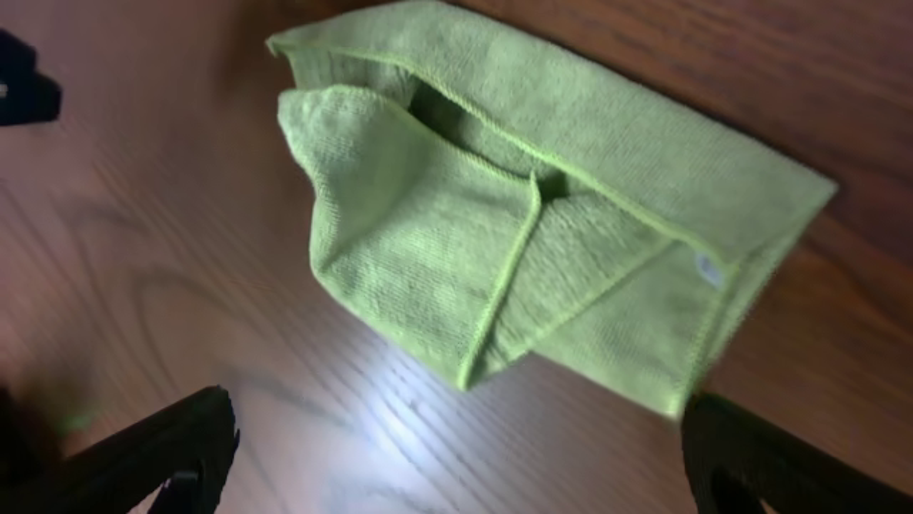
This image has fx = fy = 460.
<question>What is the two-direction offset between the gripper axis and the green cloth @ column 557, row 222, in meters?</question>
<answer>right 0.045 metres, up 0.000 metres</answer>
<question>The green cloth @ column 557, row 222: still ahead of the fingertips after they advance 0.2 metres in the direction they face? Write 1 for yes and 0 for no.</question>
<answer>0</answer>
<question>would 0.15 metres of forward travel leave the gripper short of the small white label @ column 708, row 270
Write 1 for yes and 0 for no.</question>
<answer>0</answer>
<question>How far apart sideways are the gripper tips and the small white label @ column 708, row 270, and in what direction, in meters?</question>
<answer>right 0.101 metres</answer>
